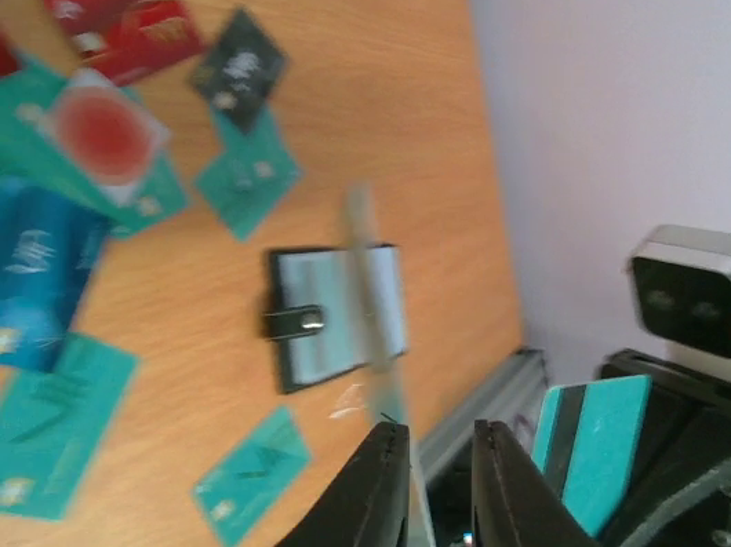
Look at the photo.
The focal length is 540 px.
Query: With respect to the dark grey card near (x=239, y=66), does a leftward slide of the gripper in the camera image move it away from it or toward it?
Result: toward it
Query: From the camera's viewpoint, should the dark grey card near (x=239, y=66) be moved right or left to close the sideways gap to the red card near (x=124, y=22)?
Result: left
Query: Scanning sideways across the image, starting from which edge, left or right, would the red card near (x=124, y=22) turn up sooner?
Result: left
